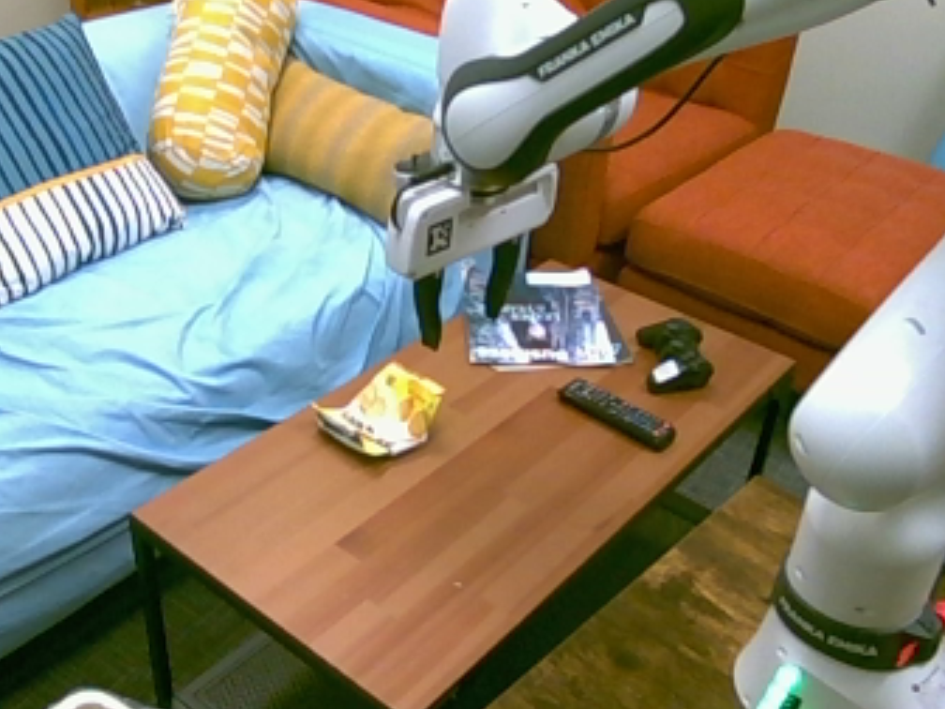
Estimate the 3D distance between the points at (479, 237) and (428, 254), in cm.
6.7
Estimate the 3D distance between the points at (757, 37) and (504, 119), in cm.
18.2
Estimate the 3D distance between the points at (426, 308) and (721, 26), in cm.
42.1
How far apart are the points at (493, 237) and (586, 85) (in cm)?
28.9
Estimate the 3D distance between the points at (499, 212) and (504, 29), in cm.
19.0
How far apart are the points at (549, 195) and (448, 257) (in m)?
0.138
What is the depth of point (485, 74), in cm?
83.6
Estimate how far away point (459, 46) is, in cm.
93.2
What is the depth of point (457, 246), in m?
1.036
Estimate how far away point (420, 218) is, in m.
0.984
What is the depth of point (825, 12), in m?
0.728
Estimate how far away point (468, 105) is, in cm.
84.5
